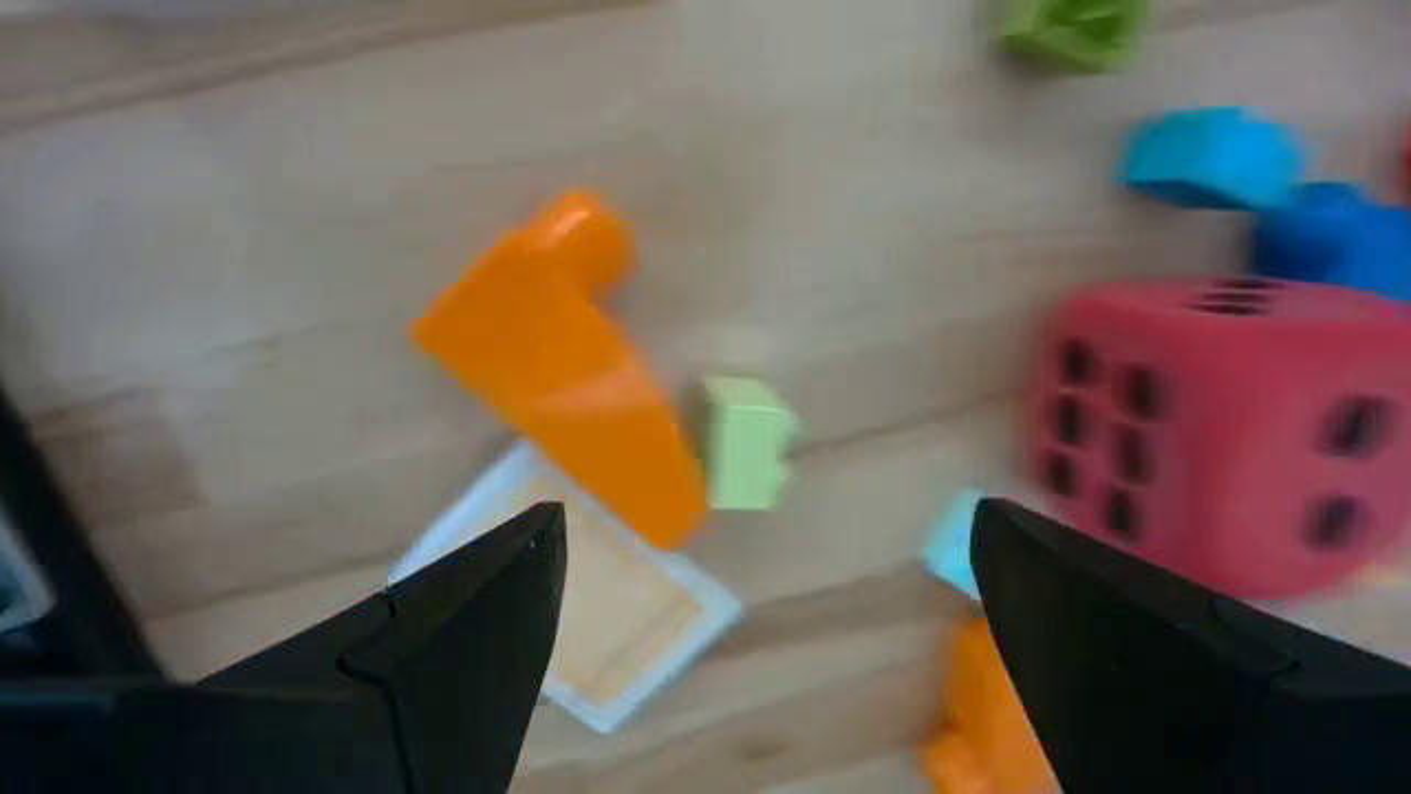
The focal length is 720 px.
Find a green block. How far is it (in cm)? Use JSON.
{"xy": [1074, 34], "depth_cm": 19.7}
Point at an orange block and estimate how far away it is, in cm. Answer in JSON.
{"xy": [516, 329], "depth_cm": 18.3}
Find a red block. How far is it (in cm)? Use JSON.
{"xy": [1222, 400], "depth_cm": 17.8}
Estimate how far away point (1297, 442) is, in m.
0.180
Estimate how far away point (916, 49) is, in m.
0.211
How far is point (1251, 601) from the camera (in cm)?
19.8
